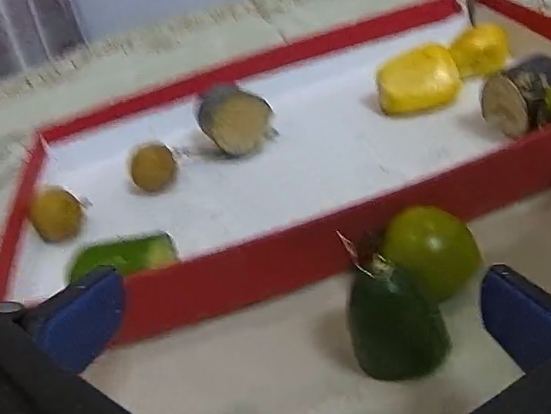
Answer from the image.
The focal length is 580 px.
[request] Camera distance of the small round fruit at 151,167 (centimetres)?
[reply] 30.2
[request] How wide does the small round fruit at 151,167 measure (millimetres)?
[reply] 26
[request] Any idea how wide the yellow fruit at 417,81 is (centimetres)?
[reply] 4.8
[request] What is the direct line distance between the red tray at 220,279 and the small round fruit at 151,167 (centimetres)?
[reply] 11.5
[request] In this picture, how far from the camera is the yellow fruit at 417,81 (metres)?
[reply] 0.323
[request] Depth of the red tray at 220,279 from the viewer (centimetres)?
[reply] 20.5
